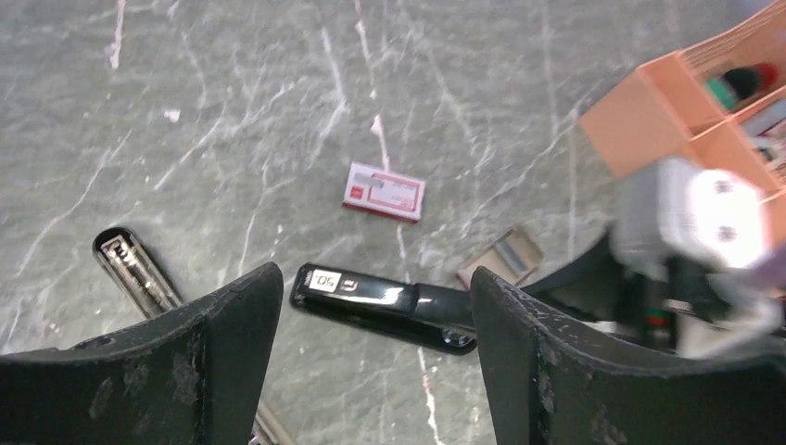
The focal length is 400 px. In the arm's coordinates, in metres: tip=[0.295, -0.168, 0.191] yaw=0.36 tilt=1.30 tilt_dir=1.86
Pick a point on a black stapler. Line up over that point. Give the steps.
Black stapler: pixel (418, 312)
Going straight down, the gripper lands at: (324, 334)
Offset right in the picture ≈ 0.056 m
Offset up in the picture ≈ 0.011 m
Picture right, in the arm's axes = (cos(yaw), sin(yaw)) = (cos(0.36), sin(0.36)) = (0.936, 0.352)
Picture up, in the arm's axes = (-sin(yaw), cos(yaw)) = (-0.352, 0.936)
Move = offset right × picture right + offset up × picture up = 0.056 × (0.936, 0.352) + 0.011 × (-0.352, 0.936) = (0.049, 0.030) m
New position = tip + move = (0.295, -0.168) + (0.049, 0.030) = (0.344, -0.138) m
Distance to move = √(0.049² + 0.030²) = 0.057 m
Lined up already (within 0.02 m)? 0.057 ≥ 0.02, so no
